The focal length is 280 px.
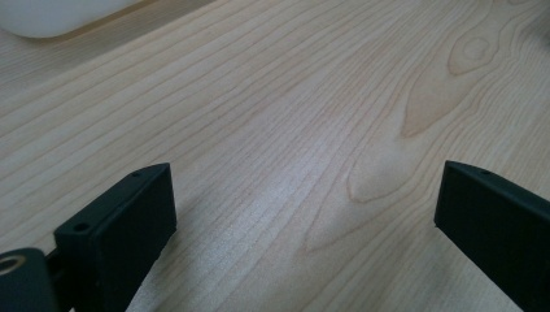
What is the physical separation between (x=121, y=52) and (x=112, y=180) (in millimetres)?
74

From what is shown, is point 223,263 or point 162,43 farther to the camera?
point 162,43

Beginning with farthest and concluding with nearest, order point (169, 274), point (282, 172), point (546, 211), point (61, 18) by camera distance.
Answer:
point (61, 18) → point (282, 172) → point (169, 274) → point (546, 211)

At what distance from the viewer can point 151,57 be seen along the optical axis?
0.474 feet

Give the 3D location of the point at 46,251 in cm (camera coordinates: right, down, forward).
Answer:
(-7.7, 3.3, 9.4)

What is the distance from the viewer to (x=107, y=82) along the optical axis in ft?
0.440

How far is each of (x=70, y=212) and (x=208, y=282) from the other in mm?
57

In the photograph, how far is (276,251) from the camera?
0.328 ft

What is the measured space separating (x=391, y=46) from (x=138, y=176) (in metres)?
0.150

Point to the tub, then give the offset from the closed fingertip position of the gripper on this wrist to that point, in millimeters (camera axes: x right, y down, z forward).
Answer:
(59, 14), offset (-115, -75, 22)

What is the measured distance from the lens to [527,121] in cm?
13.7

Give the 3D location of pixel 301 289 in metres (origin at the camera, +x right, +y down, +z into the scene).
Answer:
(0.009, 0.045, 0.094)

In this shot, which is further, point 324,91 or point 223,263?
point 324,91

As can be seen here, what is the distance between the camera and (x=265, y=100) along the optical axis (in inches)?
5.31

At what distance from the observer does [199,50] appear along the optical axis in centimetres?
15.0

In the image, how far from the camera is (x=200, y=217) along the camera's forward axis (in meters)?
0.104

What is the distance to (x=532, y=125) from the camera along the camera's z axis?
0.136m

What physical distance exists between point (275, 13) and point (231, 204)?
123 mm
